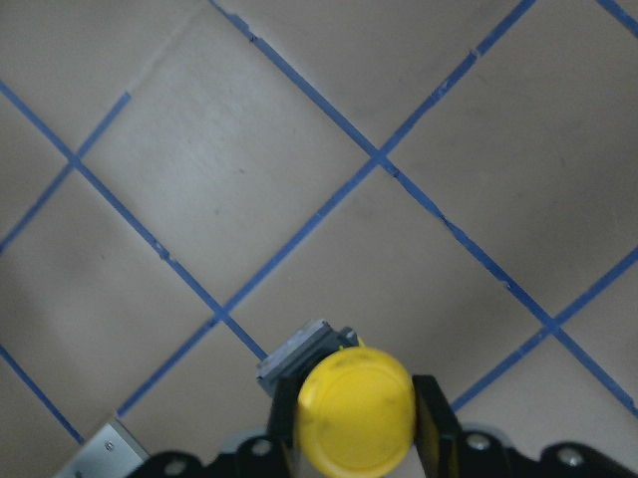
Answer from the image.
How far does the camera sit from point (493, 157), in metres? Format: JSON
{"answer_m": 0.45}
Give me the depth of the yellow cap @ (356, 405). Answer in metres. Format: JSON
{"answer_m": 0.14}
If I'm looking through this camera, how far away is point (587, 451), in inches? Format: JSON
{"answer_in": 4}
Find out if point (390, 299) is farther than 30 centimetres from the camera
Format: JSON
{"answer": true}
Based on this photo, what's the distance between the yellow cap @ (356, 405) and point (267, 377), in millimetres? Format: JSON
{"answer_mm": 51}
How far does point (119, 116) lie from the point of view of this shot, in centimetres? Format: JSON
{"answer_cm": 51}
